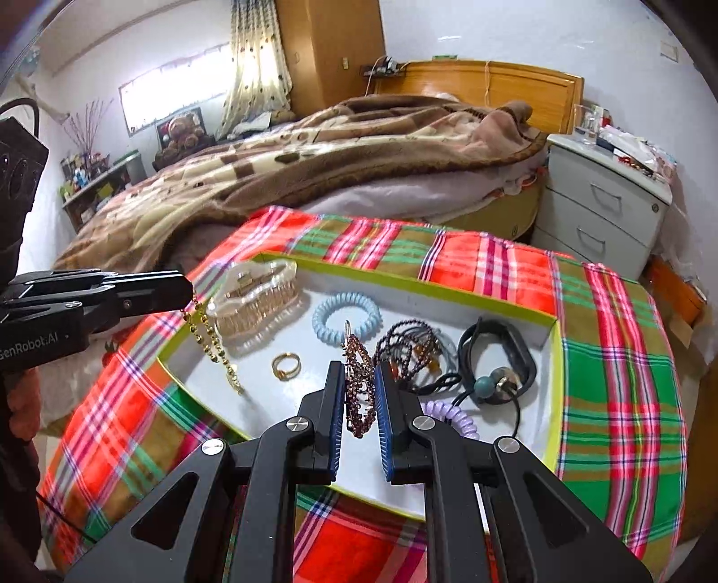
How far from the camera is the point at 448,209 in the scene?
56.3 cm

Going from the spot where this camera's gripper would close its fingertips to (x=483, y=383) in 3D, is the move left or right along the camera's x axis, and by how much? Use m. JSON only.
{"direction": "right", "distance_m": 0.073}

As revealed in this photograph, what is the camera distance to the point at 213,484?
5.1cm

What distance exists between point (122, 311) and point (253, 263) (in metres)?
0.150

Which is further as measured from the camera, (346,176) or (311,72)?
(311,72)

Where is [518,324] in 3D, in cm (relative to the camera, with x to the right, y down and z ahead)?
(12.0, 1.7, 18.1)

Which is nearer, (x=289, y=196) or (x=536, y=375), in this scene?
(x=536, y=375)

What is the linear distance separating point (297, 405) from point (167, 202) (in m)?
0.778

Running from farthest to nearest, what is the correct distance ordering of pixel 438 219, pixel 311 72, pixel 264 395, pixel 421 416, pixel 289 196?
pixel 311 72 > pixel 438 219 > pixel 289 196 > pixel 264 395 > pixel 421 416

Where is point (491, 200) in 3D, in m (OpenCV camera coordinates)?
(0.343, -0.257, 0.616)

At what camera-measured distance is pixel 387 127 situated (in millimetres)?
862

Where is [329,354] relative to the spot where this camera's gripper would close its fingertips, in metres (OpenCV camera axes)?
(-0.022, 0.003, 0.076)

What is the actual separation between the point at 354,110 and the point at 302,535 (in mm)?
1489

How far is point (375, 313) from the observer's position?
0.717ft

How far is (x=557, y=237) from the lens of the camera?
663 mm

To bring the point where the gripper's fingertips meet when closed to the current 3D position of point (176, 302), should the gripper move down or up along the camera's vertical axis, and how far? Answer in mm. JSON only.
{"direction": "up", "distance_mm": 36}

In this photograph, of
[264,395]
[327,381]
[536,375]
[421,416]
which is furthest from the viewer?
[264,395]

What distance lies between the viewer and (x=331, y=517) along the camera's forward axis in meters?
0.122

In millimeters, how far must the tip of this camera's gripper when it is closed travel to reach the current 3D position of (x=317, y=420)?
49

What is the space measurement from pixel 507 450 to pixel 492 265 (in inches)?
8.61

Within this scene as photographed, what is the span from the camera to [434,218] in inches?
22.71

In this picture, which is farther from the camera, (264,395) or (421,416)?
(264,395)

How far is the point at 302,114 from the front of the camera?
1.904m

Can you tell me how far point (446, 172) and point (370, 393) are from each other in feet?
1.772

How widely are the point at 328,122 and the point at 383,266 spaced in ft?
3.763

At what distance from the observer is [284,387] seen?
7.42 inches

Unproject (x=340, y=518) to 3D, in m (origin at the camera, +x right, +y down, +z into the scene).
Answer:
(-0.010, 0.124, 0.122)
